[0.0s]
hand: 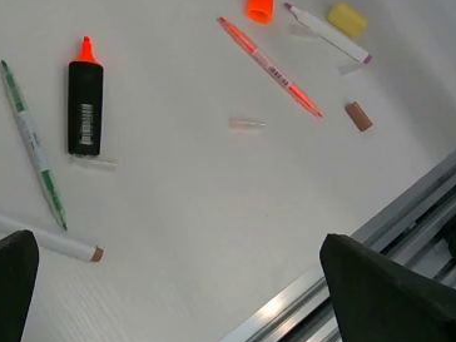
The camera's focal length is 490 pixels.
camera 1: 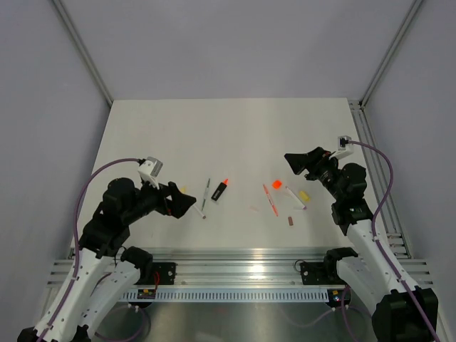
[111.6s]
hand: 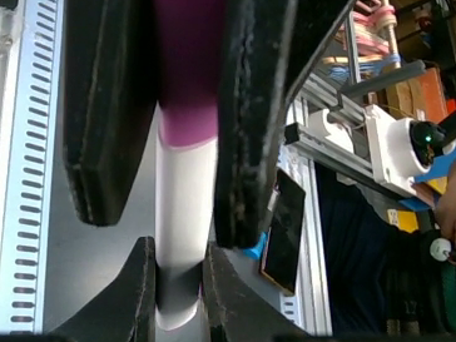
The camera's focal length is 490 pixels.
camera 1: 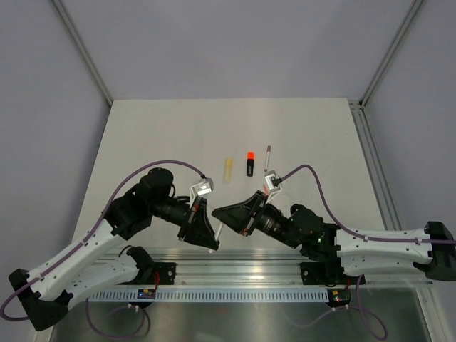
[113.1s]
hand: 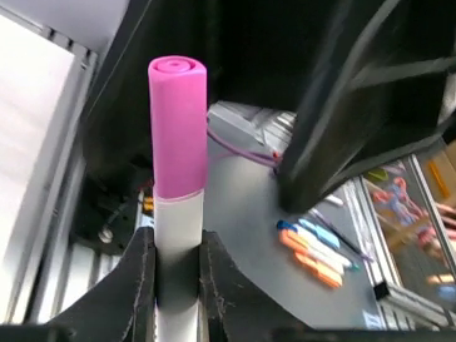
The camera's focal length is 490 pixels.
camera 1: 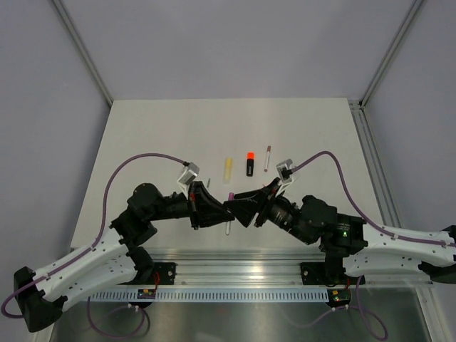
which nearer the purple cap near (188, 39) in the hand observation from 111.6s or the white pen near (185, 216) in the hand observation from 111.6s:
The purple cap.
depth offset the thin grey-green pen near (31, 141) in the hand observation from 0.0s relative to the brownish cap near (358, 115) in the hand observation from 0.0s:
-16.6 cm.
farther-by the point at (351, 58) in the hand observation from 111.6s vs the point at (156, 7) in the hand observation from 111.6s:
191.2 cm.
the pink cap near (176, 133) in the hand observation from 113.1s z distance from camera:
10.8 cm.
